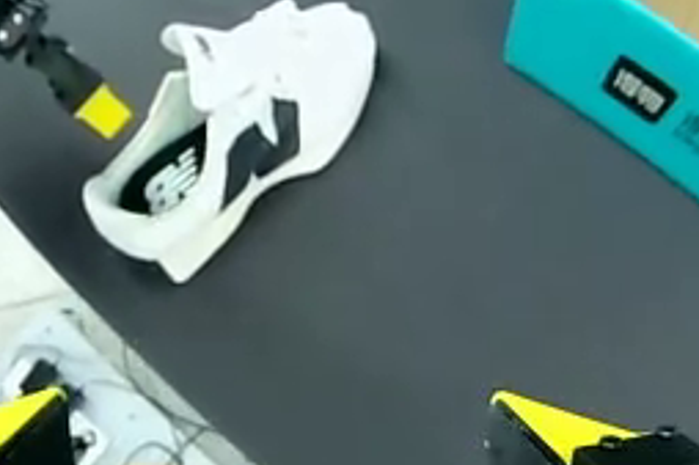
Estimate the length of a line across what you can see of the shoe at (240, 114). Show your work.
Actual span ≈ 24.5 cm
Opposite edges: (162, 268), (296, 5)
Span in pixels = √((296 - 162)² + (268 - 5)²) = 295 px
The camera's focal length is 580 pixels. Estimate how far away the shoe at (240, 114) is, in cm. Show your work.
Depth = focal length × actual span / span in pixels = 580 × 24.5 / 295 = 48.2 cm
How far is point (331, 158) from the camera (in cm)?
50.8
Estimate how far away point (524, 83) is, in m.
0.501
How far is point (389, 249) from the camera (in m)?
0.472
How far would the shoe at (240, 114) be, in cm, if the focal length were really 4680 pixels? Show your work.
Depth = focal length × actual span / span in pixels = 4680 × 24.5 / 295 = 388.7 cm
